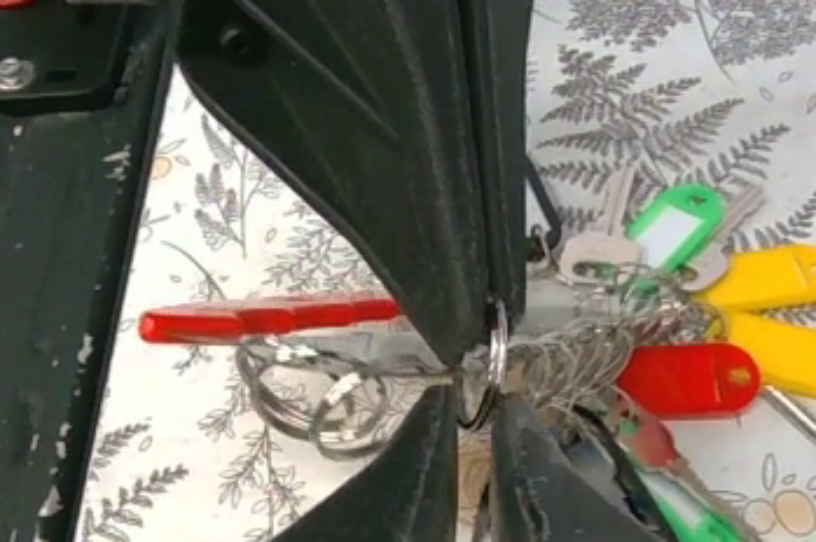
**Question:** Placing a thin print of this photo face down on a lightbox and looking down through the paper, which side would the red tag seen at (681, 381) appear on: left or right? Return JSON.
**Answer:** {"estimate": "left"}

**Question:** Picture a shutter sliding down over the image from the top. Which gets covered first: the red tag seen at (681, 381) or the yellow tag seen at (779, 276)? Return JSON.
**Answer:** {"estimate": "the yellow tag"}

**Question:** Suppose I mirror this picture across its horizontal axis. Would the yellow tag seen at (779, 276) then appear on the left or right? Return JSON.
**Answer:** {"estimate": "right"}

